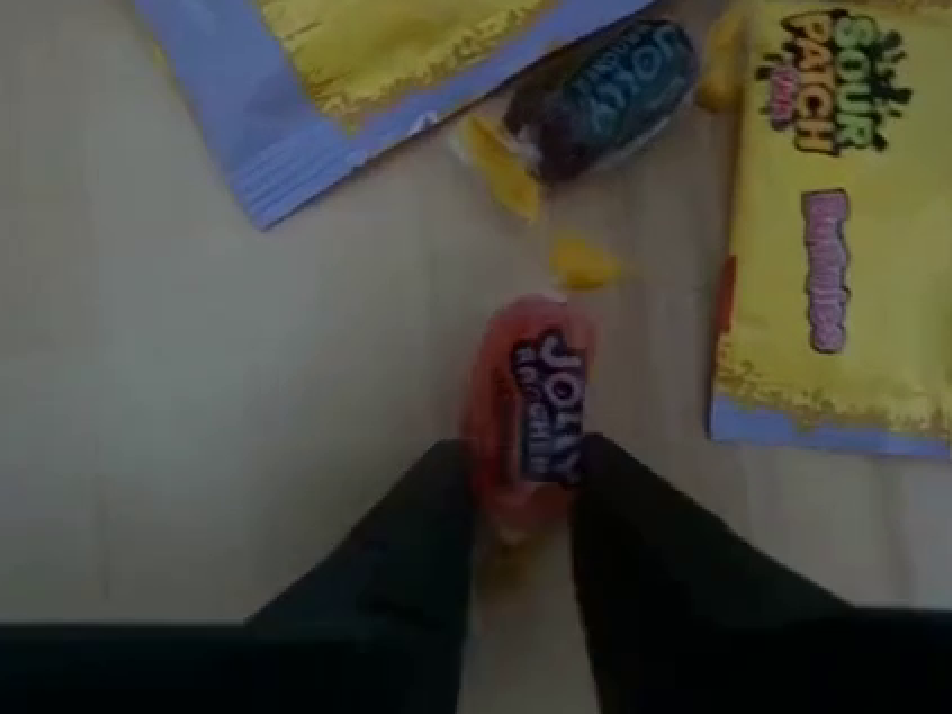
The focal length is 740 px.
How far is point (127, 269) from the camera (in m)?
0.108
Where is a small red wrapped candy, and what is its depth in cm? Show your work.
Pixel: (534, 411)
Edges: (512, 544), (533, 295)
Size in the image = √((533 − 512)² + (544 − 295)²) = 250 px
True size ≈ 3.4 cm
Distance from the camera = focal length × true size / size in the image = 740 × 3.4 / 250 = 10.1 cm
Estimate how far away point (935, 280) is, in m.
0.108
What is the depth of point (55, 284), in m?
0.107
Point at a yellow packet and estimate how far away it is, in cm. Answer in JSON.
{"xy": [921, 226], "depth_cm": 10.9}
